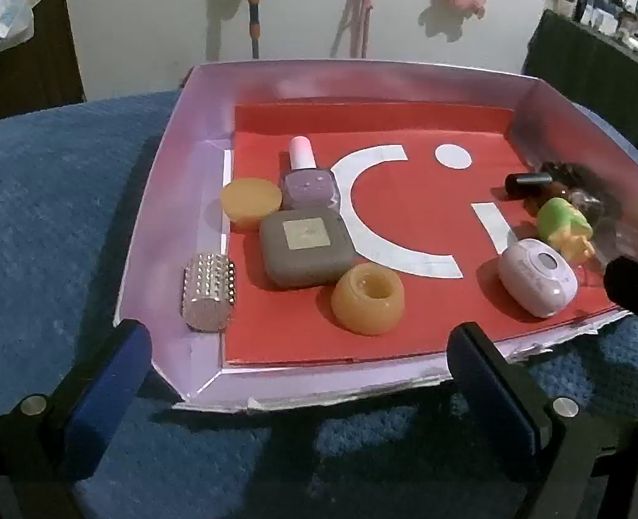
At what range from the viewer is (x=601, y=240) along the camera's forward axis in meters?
0.245

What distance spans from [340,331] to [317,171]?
0.108 meters

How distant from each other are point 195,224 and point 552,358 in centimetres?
22.3

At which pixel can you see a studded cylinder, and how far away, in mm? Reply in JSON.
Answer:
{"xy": [209, 291], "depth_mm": 165}

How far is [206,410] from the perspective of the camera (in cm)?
14.1

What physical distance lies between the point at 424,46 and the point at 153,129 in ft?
4.181

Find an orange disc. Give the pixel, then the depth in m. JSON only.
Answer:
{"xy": [249, 201], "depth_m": 0.222}

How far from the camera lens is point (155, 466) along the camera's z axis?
13.5 centimetres

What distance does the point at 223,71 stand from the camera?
25.1 centimetres

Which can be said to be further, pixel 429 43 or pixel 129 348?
pixel 429 43

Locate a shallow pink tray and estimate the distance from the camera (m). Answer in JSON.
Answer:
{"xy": [171, 170], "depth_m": 0.182}

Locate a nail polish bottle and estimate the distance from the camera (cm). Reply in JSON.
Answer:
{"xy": [308, 181], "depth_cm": 23.4}

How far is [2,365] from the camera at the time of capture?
148 mm

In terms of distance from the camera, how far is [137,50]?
1.104 m

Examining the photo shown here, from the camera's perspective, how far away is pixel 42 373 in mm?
151

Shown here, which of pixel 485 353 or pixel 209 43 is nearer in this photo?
pixel 485 353

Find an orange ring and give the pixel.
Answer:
(367,298)

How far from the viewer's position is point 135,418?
0.148 m

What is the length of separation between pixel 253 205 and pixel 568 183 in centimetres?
24.6

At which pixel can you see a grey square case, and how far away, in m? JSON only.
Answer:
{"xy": [307, 248], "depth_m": 0.197}

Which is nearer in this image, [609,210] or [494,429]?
[494,429]

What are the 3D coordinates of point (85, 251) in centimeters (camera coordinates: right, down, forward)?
(-14.4, -0.2, 20.6)

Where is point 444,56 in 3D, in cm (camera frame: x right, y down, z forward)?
(49.9, -76.8, 126.8)
